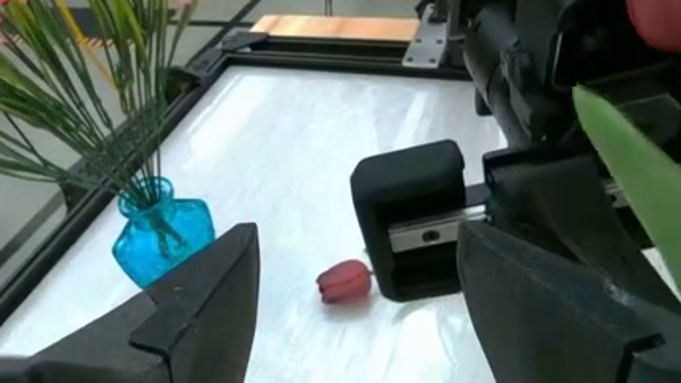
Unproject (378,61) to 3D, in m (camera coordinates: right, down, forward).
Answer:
(0.055, -0.190, 0.753)

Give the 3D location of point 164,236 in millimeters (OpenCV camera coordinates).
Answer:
(-150, 38, 433)

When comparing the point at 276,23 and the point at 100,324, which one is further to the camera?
the point at 276,23

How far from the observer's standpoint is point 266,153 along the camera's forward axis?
0.65m

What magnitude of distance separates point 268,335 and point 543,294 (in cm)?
41.2

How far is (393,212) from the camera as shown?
180mm

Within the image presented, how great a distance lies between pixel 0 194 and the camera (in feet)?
6.70

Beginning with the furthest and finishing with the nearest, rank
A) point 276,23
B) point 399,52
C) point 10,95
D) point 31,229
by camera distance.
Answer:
1. point 31,229
2. point 276,23
3. point 399,52
4. point 10,95

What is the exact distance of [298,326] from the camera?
0.47m

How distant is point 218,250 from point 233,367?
0.064ft

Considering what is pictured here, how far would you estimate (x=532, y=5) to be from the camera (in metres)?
0.17

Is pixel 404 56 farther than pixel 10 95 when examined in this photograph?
Yes

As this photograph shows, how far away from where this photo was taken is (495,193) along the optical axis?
174mm

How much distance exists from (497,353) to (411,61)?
67.8 centimetres

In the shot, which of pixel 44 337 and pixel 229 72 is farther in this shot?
pixel 229 72

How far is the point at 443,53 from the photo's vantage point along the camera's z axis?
0.74 meters

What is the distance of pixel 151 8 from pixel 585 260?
0.28 meters

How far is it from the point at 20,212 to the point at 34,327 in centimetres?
173.9

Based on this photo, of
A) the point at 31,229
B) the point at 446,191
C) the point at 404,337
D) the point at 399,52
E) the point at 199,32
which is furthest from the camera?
the point at 199,32

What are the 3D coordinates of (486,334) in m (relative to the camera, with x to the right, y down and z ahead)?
(0.026, 0.025, 0.096)

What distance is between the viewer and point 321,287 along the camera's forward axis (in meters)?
0.46

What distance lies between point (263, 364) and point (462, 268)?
1.220ft

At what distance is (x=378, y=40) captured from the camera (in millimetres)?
793
